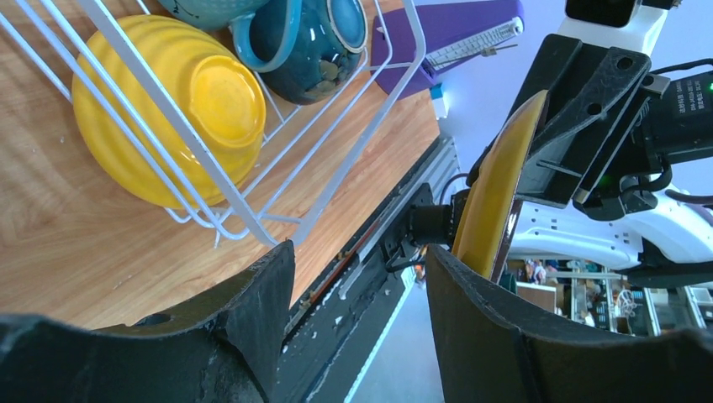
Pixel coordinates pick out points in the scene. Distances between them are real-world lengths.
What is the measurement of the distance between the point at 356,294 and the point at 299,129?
0.212m

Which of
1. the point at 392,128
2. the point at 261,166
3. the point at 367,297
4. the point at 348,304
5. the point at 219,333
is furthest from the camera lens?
the point at 392,128

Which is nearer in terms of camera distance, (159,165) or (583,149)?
(159,165)

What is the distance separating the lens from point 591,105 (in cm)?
21.4

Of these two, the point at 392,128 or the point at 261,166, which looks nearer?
the point at 261,166

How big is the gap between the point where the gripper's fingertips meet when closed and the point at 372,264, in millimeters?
350

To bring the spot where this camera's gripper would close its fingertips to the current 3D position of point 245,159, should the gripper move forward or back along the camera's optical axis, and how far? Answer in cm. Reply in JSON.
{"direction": "forward", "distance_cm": 9.1}

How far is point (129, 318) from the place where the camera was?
23.4 centimetres

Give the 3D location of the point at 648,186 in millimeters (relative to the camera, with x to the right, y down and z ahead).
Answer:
(276, -18, 348)

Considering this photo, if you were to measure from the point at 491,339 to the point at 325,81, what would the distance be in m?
0.284

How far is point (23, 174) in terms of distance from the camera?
0.194 meters

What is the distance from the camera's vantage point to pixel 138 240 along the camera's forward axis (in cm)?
24.1

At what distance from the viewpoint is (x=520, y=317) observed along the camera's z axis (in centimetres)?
7.4

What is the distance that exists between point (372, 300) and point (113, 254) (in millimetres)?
319

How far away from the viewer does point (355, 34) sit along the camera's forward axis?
0.313 meters

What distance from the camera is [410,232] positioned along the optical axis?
57.6cm

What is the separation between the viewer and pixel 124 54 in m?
0.135

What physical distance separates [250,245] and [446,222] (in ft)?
1.028

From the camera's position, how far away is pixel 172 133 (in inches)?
7.82

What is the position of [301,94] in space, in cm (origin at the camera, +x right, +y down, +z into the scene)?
(-5.5, -9.9, 32.3)

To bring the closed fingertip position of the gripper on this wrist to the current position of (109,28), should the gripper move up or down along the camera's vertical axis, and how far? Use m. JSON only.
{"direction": "up", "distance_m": 0.081}

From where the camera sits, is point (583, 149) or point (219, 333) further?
point (583, 149)

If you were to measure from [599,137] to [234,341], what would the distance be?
9.58 inches

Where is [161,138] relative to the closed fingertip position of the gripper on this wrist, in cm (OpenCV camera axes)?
(-10.8, -5.3, 4.7)

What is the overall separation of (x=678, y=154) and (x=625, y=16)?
0.133 m

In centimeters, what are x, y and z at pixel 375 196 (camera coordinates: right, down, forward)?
(1.7, -1.3, 51.3)

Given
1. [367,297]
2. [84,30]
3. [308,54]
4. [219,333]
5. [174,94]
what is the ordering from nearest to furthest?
1. [219,333]
2. [174,94]
3. [84,30]
4. [308,54]
5. [367,297]
